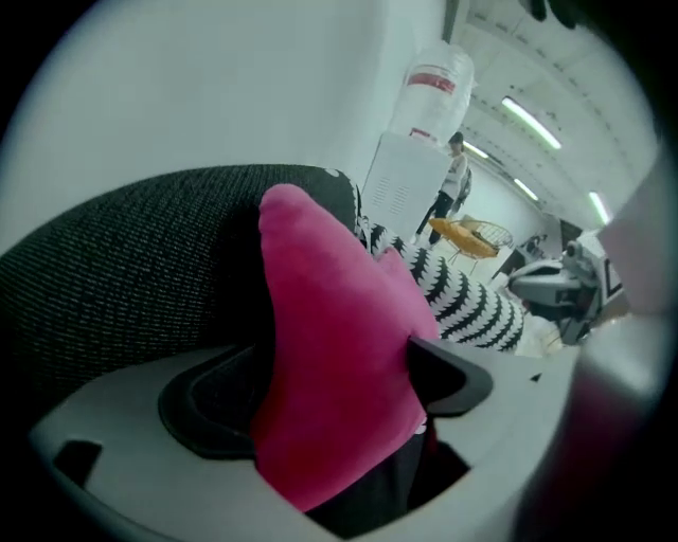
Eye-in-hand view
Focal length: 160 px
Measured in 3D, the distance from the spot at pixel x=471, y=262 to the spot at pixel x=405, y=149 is 2879mm.
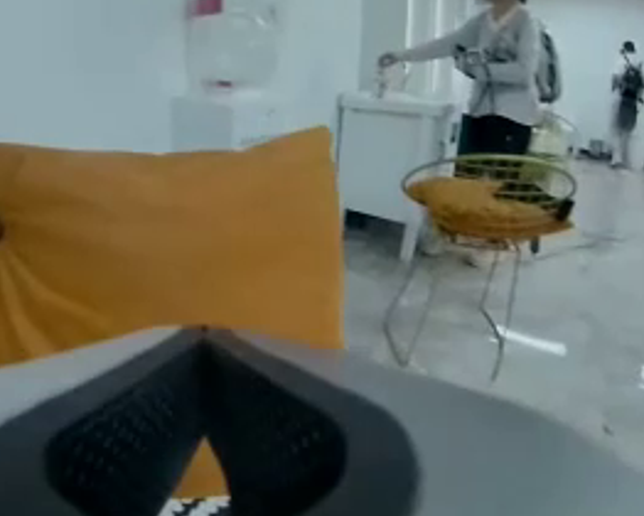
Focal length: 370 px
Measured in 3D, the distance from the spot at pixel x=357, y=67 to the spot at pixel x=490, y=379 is 1582mm.
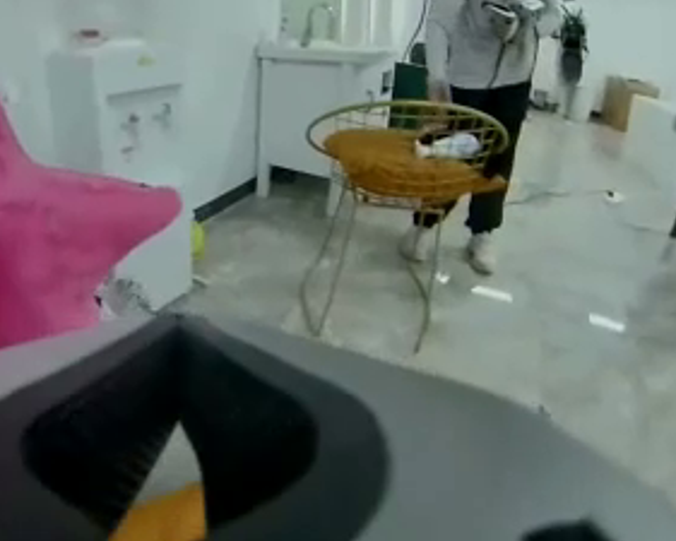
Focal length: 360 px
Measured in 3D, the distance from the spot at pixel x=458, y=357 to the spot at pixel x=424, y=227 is 553mm.
